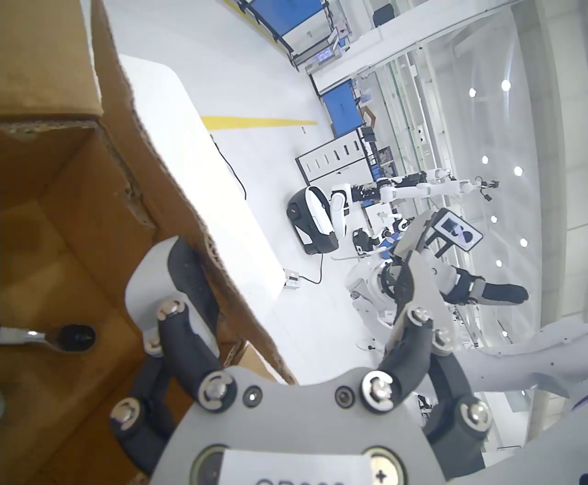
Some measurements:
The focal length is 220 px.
which of pixel (506, 95) and pixel (324, 209) does the camera see from farther away
[1] pixel (324, 209)
[2] pixel (506, 95)
Answer: [2]
which of pixel (408, 12) and pixel (452, 54) does the camera see from farther away
[1] pixel (452, 54)
[2] pixel (408, 12)
Answer: [1]
which of pixel (284, 102) and pixel (387, 17) does the camera see from farther away
[1] pixel (284, 102)
[2] pixel (387, 17)
Answer: [2]
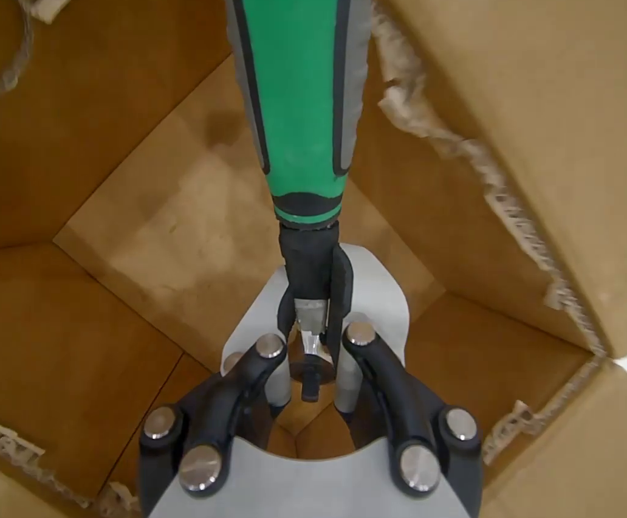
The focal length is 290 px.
which of the box wall @ (551, 85) and pixel (160, 255) does the camera see from farther away
[1] pixel (160, 255)
[2] the box wall @ (551, 85)
Answer: [1]
which of pixel (104, 509) and pixel (27, 184) does the camera see from farther away
[1] pixel (27, 184)
[2] pixel (104, 509)
Answer: [1]
which of pixel (177, 47) and pixel (584, 265) does the camera see from farther away
[1] pixel (584, 265)
[2] pixel (177, 47)
Answer: [2]
